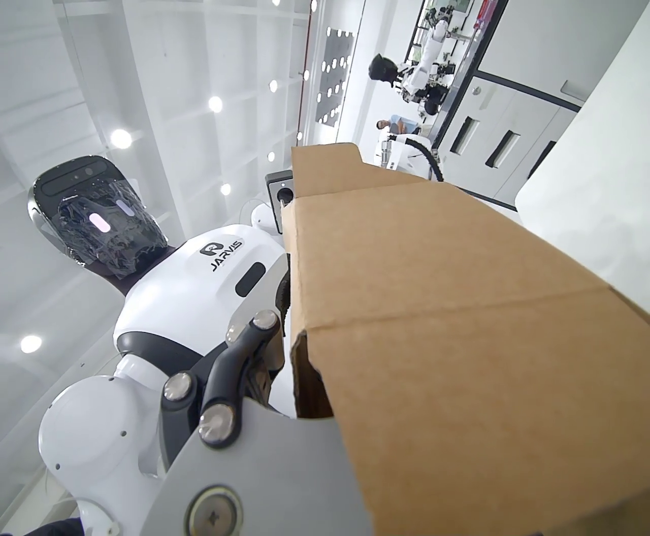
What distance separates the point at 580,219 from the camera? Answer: Roughly 14.6 inches from the viewpoint.
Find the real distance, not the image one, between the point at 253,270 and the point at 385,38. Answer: 247.3 inches or so.
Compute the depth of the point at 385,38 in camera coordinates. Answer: About 183.0 inches from the camera.
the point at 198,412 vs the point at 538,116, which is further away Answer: The farther one is the point at 538,116.
